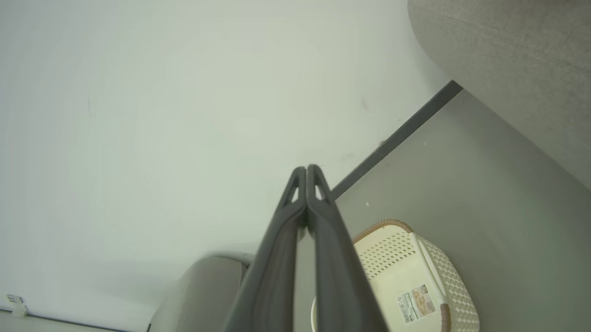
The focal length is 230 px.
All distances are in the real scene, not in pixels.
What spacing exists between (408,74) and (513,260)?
17.12 inches

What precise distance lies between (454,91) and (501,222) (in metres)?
0.347

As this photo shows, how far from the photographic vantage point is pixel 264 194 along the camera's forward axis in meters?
0.879

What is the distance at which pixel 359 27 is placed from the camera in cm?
47.2

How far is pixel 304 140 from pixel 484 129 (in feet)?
1.436

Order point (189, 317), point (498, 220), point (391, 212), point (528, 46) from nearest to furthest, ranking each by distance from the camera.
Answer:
point (528, 46) → point (498, 220) → point (391, 212) → point (189, 317)

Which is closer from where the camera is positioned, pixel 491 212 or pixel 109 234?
pixel 491 212

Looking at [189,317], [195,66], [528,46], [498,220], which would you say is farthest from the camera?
[189,317]

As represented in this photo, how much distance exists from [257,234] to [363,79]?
844 millimetres

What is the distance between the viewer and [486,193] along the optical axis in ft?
1.452

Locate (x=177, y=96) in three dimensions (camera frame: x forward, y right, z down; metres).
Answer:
(0.570, -0.297, -0.177)

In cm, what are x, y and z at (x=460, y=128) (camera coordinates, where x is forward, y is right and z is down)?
(54.0, 39.3, -9.1)

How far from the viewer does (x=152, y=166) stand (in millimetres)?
741

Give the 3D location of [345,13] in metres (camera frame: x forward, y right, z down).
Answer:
(0.452, 0.100, -0.308)

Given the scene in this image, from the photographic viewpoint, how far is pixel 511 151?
43.0 cm

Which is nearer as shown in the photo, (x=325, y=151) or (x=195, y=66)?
(x=195, y=66)

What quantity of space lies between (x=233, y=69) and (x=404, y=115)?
47.2cm

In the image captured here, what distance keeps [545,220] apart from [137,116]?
0.895 m

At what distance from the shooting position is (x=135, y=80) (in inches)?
20.84

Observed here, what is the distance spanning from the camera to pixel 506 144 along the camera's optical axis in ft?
1.450

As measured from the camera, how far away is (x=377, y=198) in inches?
26.70

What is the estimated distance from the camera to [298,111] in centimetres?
61.9
